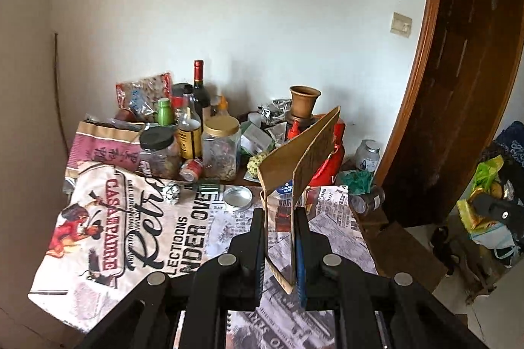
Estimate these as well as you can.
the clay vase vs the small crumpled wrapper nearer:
small crumpled wrapper
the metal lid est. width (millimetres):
73
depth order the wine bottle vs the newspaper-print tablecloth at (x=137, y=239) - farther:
wine bottle
